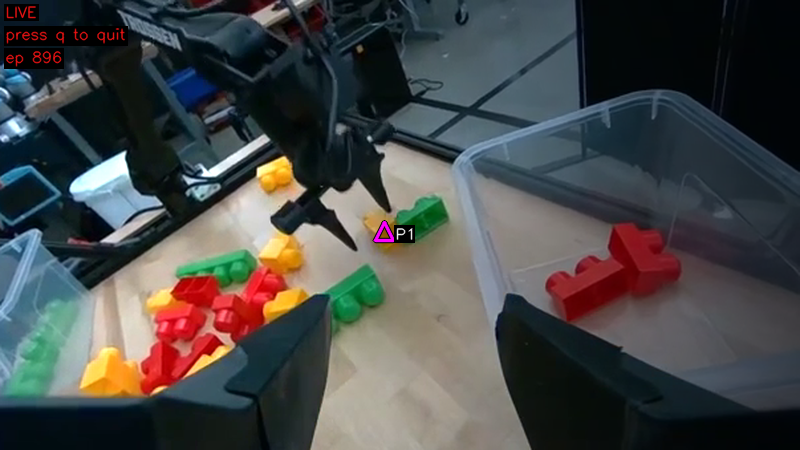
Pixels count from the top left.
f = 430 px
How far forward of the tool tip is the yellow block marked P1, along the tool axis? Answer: around 42.3 centimetres
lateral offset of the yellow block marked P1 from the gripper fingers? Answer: 0.2 centimetres left
